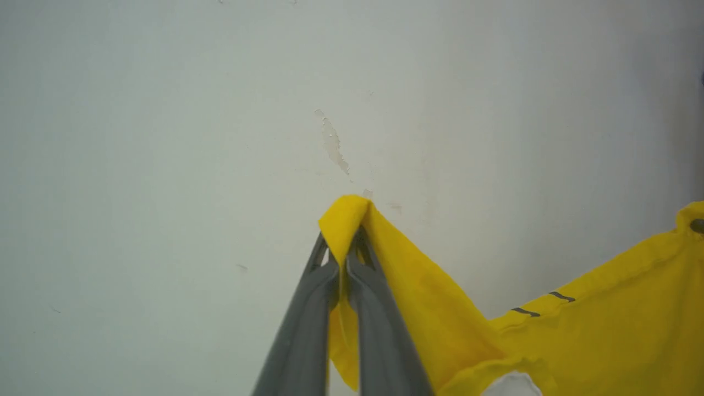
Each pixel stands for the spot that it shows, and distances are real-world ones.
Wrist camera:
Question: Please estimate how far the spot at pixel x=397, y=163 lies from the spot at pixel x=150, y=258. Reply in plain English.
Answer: Straight-line distance, the spot at pixel x=397, y=163 to the spot at pixel x=150, y=258: 12.1 inches.

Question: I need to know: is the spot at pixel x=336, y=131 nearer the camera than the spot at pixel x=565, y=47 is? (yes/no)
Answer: Yes.

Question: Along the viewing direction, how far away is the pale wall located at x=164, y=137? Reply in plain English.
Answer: The camera depth at the pale wall located at x=164, y=137 is 10.6 inches.

